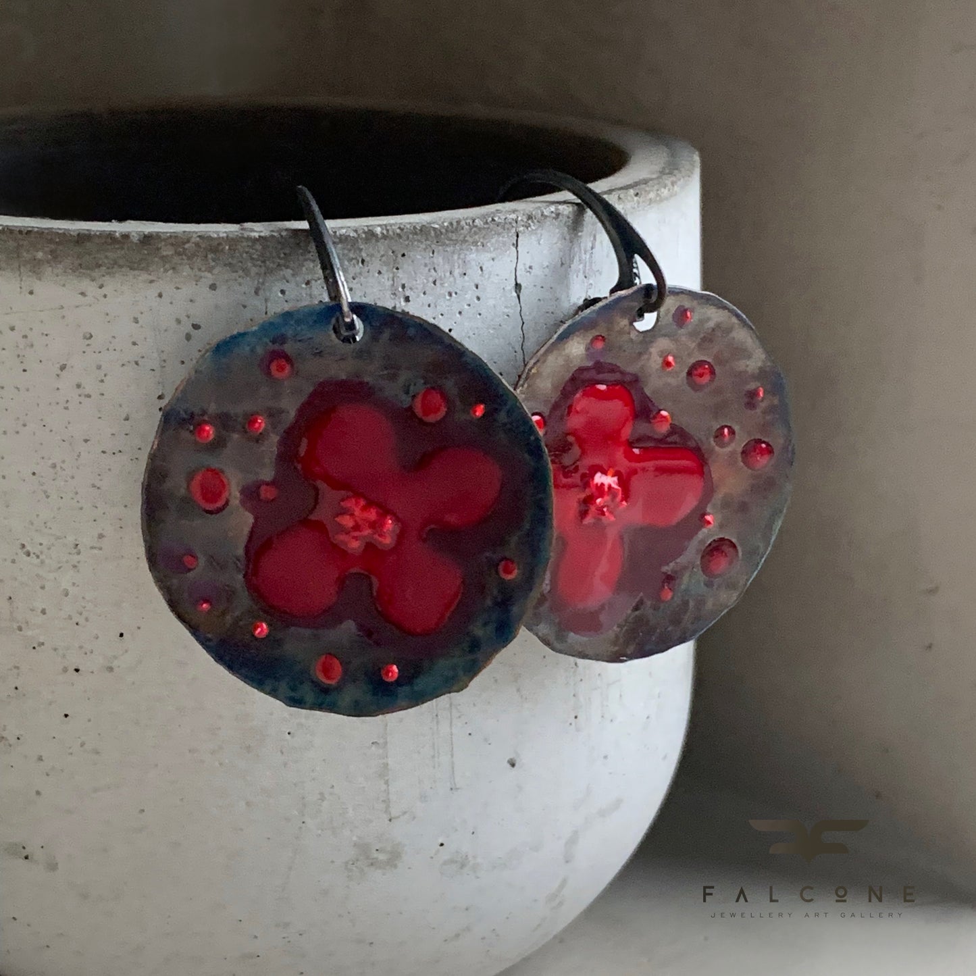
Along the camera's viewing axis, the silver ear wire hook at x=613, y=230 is 18.0 cm out.
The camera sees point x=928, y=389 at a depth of 23.2 cm.
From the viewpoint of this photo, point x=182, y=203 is 24.3 cm away.
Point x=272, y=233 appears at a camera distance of 17.2 cm.
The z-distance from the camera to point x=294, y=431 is 17.1 cm.
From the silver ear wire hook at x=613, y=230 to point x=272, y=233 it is 3.1 cm.
